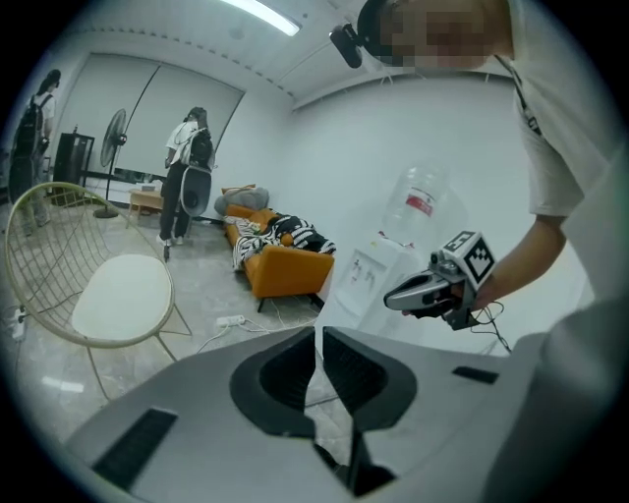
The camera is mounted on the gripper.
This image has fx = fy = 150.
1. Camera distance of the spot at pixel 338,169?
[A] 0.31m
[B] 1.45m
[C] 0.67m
B
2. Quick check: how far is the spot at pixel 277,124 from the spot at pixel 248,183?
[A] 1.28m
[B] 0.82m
A
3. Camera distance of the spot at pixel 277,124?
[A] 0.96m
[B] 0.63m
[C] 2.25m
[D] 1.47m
C
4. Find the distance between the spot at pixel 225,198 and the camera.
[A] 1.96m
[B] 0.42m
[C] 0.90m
A
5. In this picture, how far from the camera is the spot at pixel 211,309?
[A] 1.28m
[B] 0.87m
B
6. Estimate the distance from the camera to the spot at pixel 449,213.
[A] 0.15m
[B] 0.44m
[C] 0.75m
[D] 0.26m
C
